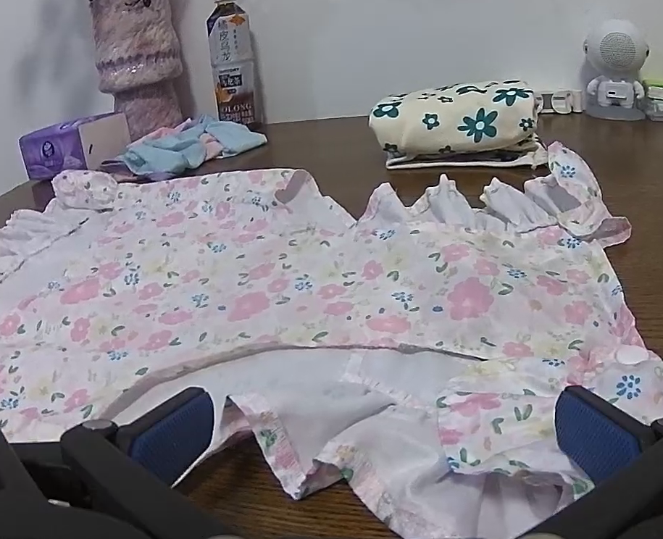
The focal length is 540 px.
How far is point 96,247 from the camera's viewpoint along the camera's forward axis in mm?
380

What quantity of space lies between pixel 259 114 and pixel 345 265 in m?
0.541

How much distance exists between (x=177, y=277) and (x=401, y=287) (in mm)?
145

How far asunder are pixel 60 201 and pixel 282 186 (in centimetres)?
24.6

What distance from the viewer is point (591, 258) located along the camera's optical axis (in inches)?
10.56

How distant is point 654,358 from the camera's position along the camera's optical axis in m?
0.190

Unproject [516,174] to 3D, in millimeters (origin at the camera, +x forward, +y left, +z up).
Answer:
(435, -155, 81)

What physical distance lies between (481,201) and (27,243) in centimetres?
37.2

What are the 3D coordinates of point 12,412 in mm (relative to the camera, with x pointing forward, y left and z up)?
(216, 151, -66)

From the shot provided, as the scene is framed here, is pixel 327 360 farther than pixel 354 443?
Yes

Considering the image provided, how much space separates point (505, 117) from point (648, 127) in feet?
0.871

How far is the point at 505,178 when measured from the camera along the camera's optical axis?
0.429m

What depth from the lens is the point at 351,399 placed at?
19.6cm

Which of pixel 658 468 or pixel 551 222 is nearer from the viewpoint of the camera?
pixel 658 468

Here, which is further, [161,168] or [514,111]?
[161,168]

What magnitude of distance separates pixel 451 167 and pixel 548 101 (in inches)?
11.35

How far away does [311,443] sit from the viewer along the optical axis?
17.7cm

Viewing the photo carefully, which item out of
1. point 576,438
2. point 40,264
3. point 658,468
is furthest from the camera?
point 40,264

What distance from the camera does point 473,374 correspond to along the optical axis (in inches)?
8.03

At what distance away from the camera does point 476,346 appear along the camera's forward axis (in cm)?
22.0

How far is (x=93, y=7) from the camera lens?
676 mm

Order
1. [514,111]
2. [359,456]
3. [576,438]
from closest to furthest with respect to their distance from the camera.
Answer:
1. [576,438]
2. [359,456]
3. [514,111]

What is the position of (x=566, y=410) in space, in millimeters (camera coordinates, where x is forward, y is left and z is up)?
(117, -55, -34)
